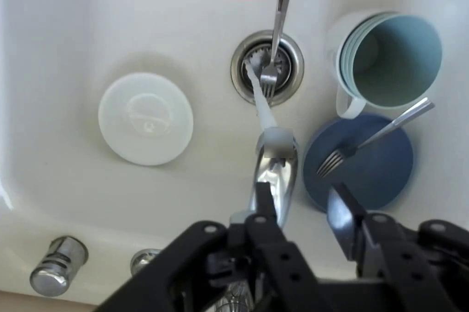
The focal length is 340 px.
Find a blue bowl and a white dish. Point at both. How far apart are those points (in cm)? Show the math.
Blue bowl: pixel (373, 173), depth ≈ 54.9 cm
White dish: pixel (144, 108), depth ≈ 50.0 cm
Gap in the image plane ≈ 37.1 cm
Depth gap = 54.9 - 50.0 = 4.9 cm
Straight-line distance = √(gap in the image plane² + depth gap²) = √(37.1² + 4.9²) = 37.4 cm
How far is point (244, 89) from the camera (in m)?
0.532
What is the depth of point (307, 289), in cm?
8.3
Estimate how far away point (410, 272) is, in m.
0.091
